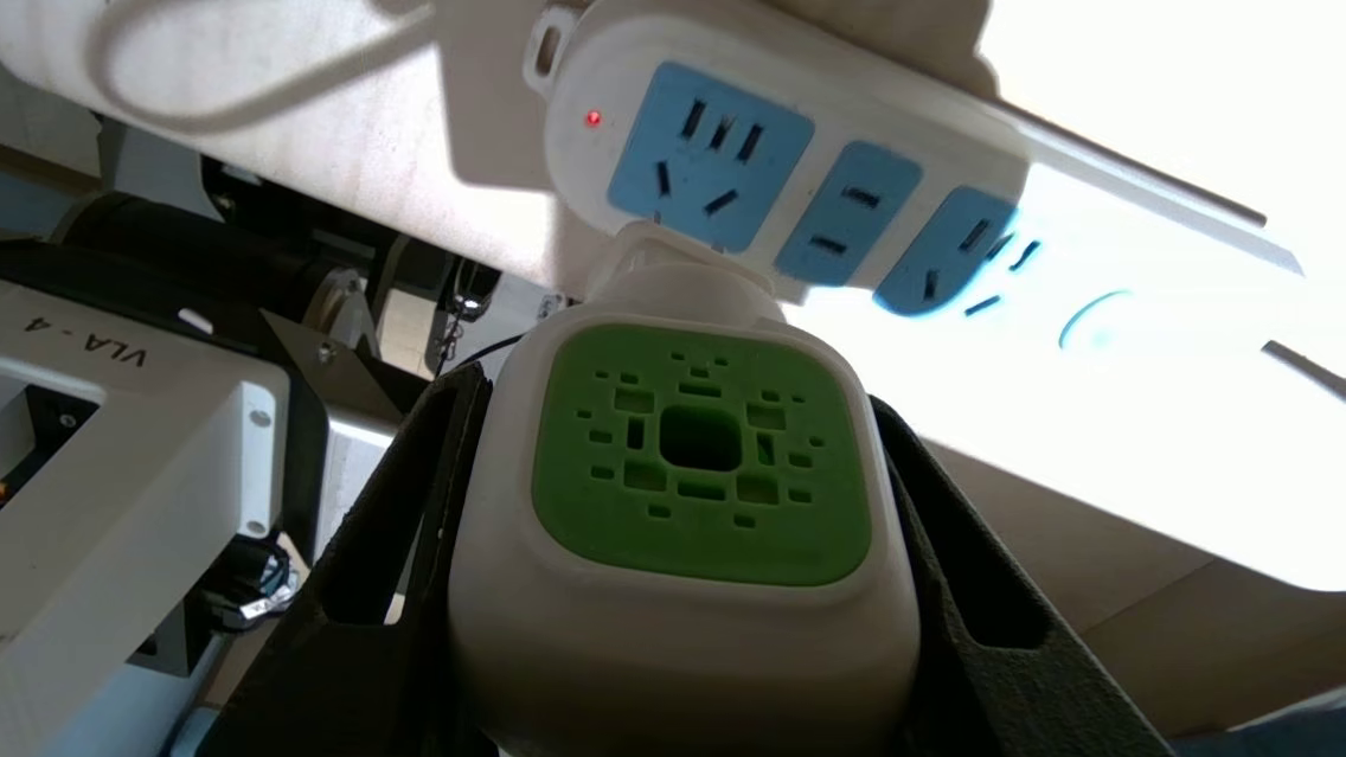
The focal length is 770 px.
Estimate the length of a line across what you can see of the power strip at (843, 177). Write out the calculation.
True span ≈ 15.3 cm
Edges: (524, 59), (1144, 289)
Span in pixels = √((1144 - 524)² + (289 - 59)²) = 661 px
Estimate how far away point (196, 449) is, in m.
0.369
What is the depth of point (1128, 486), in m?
0.257
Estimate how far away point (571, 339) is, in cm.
9.1
